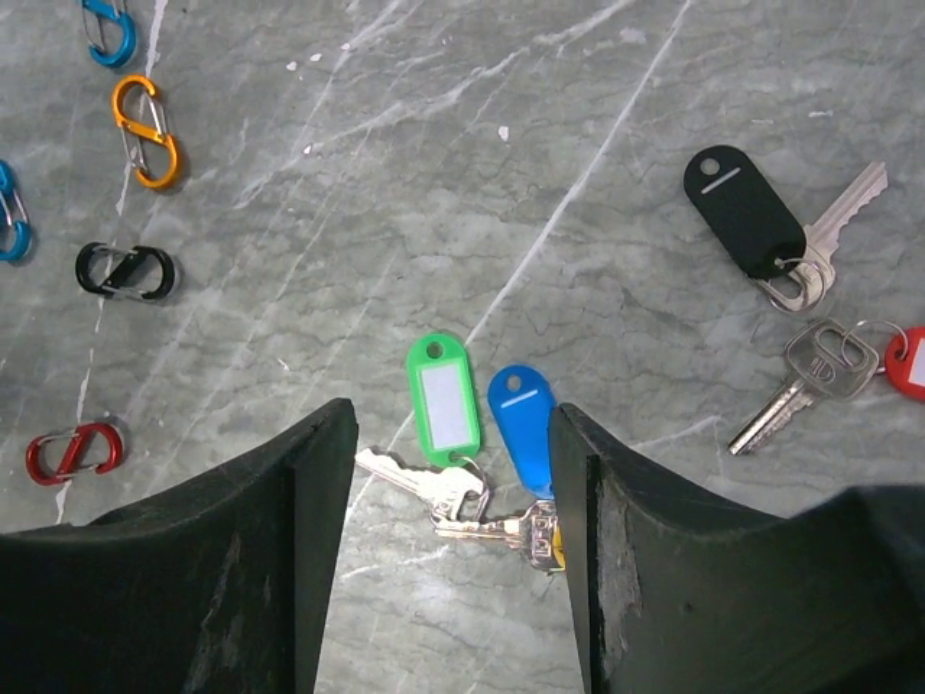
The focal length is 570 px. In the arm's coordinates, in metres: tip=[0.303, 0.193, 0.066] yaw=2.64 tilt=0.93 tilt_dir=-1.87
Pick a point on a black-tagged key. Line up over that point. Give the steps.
Black-tagged key: at (727, 188)
Going straight down, the gripper lands at: (504, 394)
Gap right in the image ≈ 0.075 m
Gap up in the image ≈ 0.069 m
Image right, in the arm's axes = (cos(yaw), sin(yaw)) = (cos(2.64), sin(2.64)) = (-0.877, 0.481)
Image up, in the arm's axes = (-sin(yaw), cos(yaw)) = (-0.481, -0.877)
Move = gap right × image right + gap up × image up = 0.075 × (-0.877, 0.481) + 0.069 × (-0.481, -0.877) = (-0.099, -0.024) m
New position = tip + move = (0.303, 0.193) + (-0.099, -0.024) = (0.204, 0.169) m
Length of the move = √((-0.099)² + (-0.024)²) = 0.102 m
Lined up already (within 0.02 m)? 0.102 ≥ 0.02, so no
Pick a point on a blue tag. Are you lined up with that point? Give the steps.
Blue tag: at (522, 401)
Going straight down, the gripper lands at: (504, 394)
Gap right in the image ≈ 0.007 m
Gap up in the image ≈ -0.003 m
Image right, in the arm's axes = (cos(yaw), sin(yaw)) = (cos(2.64), sin(2.64)) = (-0.877, 0.481)
Image up, in the arm's axes = (-sin(yaw), cos(yaw)) = (-0.481, -0.877)
Move = gap right × image right + gap up × image up = 0.007 × (-0.877, 0.481) + (-0.003) × (-0.481, -0.877) = (-0.005, 0.006) m
New position = tip + move = (0.303, 0.193) + (-0.005, 0.006) = (0.298, 0.199) m
Length of the move = √((-0.005)² + 0.006²) = 0.008 m
Lined up (within 0.02 m)? 0.008 < 0.02, so yes
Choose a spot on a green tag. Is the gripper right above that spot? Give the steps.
Green tag: at (438, 362)
Going straight down, the gripper lands at: (504, 394)
Gap right in the image ≈ -0.024 m
Gap up in the image ≈ 0.011 m
Image right, in the arm's axes = (cos(yaw), sin(yaw)) = (cos(2.64), sin(2.64)) = (-0.877, 0.481)
Image up, in the arm's axes = (-sin(yaw), cos(yaw)) = (-0.481, -0.877)
Move = gap right × image right + gap up × image up = -0.024 × (-0.877, 0.481) + 0.011 × (-0.481, -0.877) = (0.016, -0.021) m
New position = tip + move = (0.303, 0.193) + (0.016, -0.021) = (0.319, 0.172) m
Length of the move = √(0.016² + (-0.021)²) = 0.026 m
Lined up (within 0.02 m)? 0.026 ≥ 0.02, so no
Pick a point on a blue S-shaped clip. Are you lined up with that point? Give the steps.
Blue S-shaped clip: at (110, 58)
Going straight down, the gripper lands at: (504, 394)
Gap right in the image ≈ -0.170 m
Gap up in the image ≈ 0.141 m
Image right, in the arm's axes = (cos(yaw), sin(yaw)) = (cos(2.64), sin(2.64)) = (-0.877, 0.481)
Image up, in the arm's axes = (-sin(yaw), cos(yaw)) = (-0.481, -0.877)
Move = gap right × image right + gap up × image up = -0.170 × (-0.877, 0.481) + 0.141 × (-0.481, -0.877) = (0.081, -0.205) m
New position = tip + move = (0.303, 0.193) + (0.081, -0.205) = (0.384, -0.012) m
Length of the move = √(0.081² + (-0.205)²) = 0.220 m
Lined up (within 0.02 m)? 0.220 ≥ 0.02, so no
